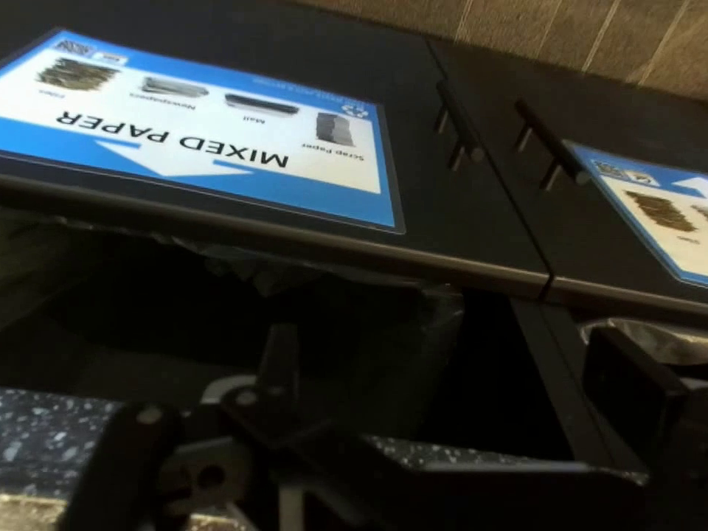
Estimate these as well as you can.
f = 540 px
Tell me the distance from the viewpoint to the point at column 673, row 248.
402 millimetres
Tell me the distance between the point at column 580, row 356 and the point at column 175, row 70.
379 millimetres
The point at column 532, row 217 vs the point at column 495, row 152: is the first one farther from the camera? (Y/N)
N
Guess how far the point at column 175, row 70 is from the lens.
451 millimetres
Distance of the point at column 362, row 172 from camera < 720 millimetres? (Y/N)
Y
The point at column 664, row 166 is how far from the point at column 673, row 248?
208 millimetres
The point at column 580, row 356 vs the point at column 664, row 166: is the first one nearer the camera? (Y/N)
Y
